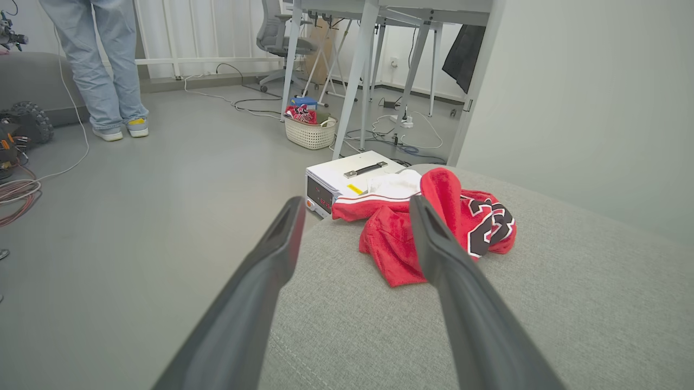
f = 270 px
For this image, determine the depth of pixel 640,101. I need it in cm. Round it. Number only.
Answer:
51
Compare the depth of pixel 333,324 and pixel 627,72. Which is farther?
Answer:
pixel 627,72
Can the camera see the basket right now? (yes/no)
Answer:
Yes.
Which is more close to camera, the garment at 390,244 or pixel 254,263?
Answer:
pixel 254,263
